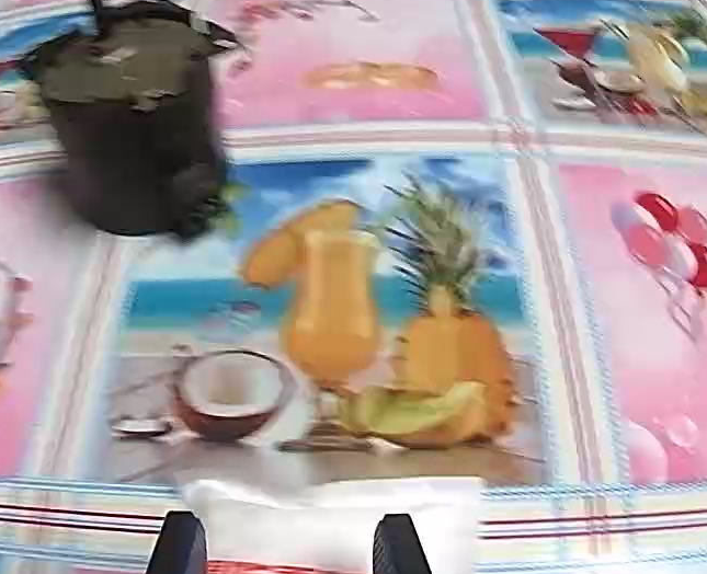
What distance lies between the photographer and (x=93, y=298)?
207 millimetres

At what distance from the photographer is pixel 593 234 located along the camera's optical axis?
0.22 m

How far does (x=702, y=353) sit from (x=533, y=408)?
61mm

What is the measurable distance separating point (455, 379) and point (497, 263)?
0.05 meters

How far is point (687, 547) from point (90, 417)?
0.17 m

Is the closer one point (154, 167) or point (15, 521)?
point (15, 521)

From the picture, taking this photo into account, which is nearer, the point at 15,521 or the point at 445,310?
the point at 15,521

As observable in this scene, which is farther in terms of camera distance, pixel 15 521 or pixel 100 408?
pixel 100 408

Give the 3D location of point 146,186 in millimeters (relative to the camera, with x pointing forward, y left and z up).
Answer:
(207, 65, 33)

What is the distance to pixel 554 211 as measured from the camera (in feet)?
0.74

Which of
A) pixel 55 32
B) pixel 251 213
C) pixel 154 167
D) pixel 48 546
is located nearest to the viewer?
pixel 48 546

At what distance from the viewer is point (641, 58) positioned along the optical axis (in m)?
0.29

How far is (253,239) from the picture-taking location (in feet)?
0.72

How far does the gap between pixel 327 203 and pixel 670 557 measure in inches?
6.10

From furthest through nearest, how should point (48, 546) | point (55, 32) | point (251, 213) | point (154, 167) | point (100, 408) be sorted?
point (55, 32)
point (251, 213)
point (154, 167)
point (100, 408)
point (48, 546)

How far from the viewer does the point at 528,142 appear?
249 mm

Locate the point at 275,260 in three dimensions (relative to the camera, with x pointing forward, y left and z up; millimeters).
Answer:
(215, 25, 9)

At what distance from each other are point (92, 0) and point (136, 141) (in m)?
0.05

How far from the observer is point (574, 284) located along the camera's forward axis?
0.21 meters

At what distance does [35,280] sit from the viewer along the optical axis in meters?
0.21

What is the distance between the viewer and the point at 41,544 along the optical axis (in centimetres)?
15.5

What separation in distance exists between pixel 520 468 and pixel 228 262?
110 mm

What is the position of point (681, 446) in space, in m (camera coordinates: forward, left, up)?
(0.170, -0.093, -0.042)
